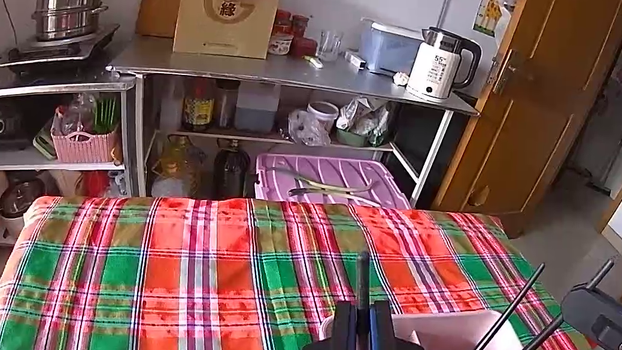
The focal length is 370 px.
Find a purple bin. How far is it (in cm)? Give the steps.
Position in the image: (334, 181)
Endpoints: (256, 175), (397, 185)
Size in the image = sqrt((397 - 256)^2 + (185 - 175)^2) = 141 px
True size ≈ 54.0 cm
Distance from the camera = focal length * true size / size in the image = 370 * 54.0 / 141 = 141.7 cm
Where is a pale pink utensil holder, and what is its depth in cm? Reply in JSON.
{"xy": [466, 337], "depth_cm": 27.4}
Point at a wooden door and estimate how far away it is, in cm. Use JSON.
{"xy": [561, 37], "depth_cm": 119.5}
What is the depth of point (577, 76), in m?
1.394
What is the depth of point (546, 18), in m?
1.108
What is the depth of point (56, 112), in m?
0.796
